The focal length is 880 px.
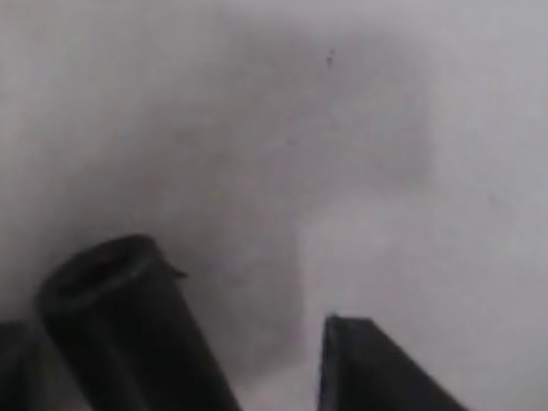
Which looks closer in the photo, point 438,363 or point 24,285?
point 24,285

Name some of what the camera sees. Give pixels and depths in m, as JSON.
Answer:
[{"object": "black sleeve", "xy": [145, 374], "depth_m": 0.115}]

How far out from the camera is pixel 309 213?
139 mm

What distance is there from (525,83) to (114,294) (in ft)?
0.27

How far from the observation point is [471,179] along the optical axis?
0.15 m

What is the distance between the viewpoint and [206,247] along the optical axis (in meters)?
0.13

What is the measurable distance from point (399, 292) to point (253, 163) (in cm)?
3.5

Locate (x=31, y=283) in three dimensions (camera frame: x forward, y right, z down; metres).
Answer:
(0.121, -0.034, 0.011)

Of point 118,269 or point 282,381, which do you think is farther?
point 282,381

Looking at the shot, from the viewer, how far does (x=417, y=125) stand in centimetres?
14.6

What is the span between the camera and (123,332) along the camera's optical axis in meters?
0.11

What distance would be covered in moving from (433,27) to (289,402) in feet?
0.21

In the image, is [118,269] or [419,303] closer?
[118,269]

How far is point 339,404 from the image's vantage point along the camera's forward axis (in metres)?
0.11

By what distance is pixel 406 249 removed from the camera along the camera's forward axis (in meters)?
0.15

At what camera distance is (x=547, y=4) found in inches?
6.02

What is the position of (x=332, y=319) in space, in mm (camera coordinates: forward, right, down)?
(116, 7, 15)

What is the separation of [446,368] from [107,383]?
2.56 inches
